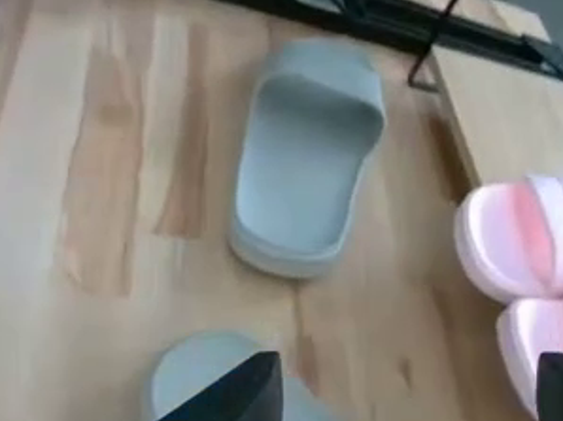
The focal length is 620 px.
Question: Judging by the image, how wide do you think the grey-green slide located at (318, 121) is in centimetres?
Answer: 8.9

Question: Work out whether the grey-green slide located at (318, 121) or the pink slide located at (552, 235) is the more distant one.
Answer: grey-green slide

